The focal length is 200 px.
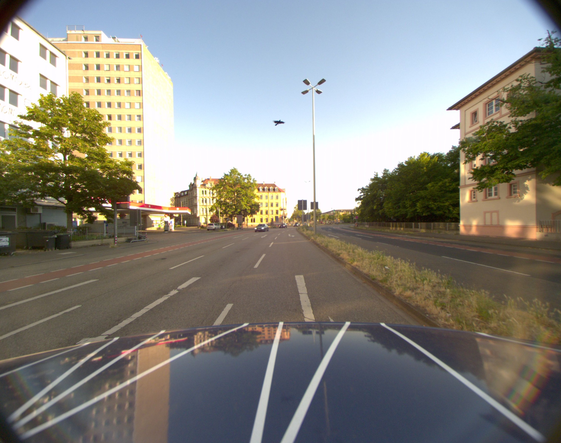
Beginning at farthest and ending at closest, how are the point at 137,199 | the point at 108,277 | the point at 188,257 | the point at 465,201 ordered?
the point at 137,199 > the point at 465,201 > the point at 188,257 > the point at 108,277

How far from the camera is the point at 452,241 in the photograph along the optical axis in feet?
53.7

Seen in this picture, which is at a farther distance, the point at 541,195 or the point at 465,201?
the point at 465,201

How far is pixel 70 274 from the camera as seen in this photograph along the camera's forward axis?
7.18 metres

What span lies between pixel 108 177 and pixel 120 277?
11.8m

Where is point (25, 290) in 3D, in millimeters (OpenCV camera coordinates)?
(-7188, 1870, 5527)

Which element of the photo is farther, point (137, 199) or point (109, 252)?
point (137, 199)

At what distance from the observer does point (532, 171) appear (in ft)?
45.0

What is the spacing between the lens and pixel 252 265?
7.82 m

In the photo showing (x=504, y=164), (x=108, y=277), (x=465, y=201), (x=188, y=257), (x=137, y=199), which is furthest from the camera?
(x=137, y=199)

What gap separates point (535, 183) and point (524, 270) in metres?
12.7

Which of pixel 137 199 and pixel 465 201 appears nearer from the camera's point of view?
pixel 465 201

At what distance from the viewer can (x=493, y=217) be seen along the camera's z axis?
16.3 metres

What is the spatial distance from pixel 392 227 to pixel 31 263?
44.2 meters

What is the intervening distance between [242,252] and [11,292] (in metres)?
7.92

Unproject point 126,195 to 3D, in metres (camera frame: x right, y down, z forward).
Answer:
(-12.55, -2.31, 15.97)

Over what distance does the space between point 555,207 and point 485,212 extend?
12.1ft

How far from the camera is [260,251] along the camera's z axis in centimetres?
1132

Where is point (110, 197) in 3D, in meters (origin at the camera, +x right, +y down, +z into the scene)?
(-12.15, -1.86, 14.03)

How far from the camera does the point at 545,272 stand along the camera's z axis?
624 cm

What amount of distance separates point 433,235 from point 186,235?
30.1 m

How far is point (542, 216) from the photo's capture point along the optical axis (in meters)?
13.6

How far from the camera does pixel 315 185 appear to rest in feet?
60.8
